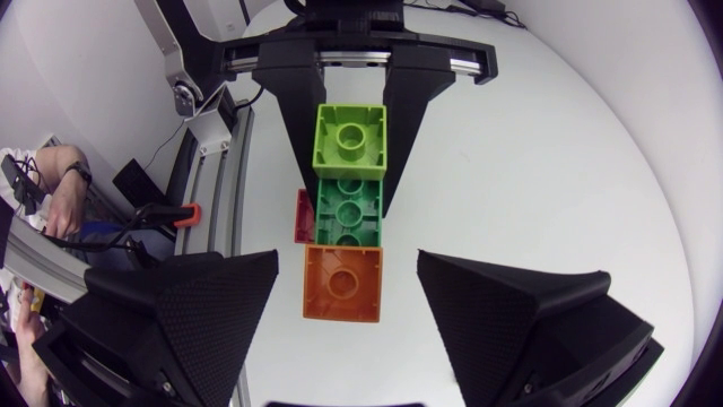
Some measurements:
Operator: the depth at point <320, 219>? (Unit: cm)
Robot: ~11.9 centimetres
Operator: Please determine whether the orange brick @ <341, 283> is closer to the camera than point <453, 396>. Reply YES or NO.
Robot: YES
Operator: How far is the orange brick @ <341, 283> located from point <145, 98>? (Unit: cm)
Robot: ~168.5 centimetres
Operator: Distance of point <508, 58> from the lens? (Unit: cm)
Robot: ~49.3 centimetres
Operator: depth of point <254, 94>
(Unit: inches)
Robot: ~18.5 inches
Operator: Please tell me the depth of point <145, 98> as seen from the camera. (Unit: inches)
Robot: ~43.1 inches
